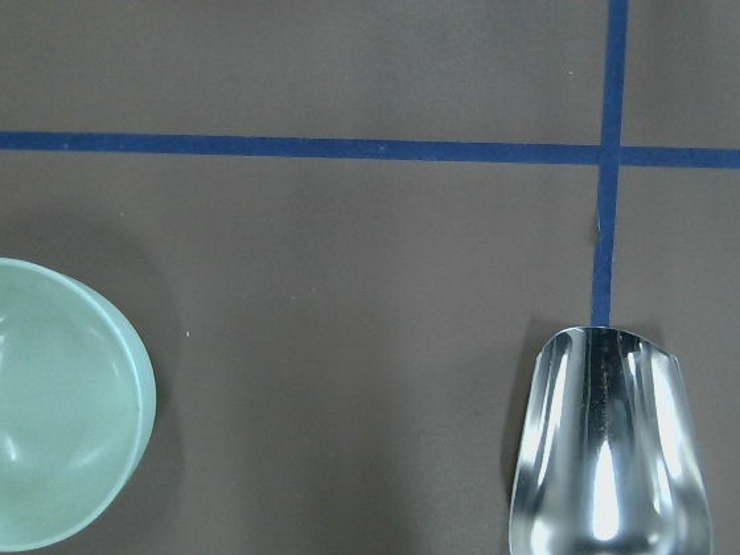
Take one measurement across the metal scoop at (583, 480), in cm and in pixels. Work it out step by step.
Actual size ~ 9.6 cm
Endpoints: (513, 480), (703, 480)
Apparent size = 703 - 513 = 190 px
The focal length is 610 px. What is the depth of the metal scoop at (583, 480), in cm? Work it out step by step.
Distance = focal length * actual size / apparent size = 610 * 9.6 / 190 = 30.8 cm
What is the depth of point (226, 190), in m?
0.327
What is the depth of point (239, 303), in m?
0.330
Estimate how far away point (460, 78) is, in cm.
31.9
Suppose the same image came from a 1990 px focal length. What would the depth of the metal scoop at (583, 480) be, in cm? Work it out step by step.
Distance = focal length * actual size / apparent size = 1990 * 9.6 / 190 = 100.5 cm
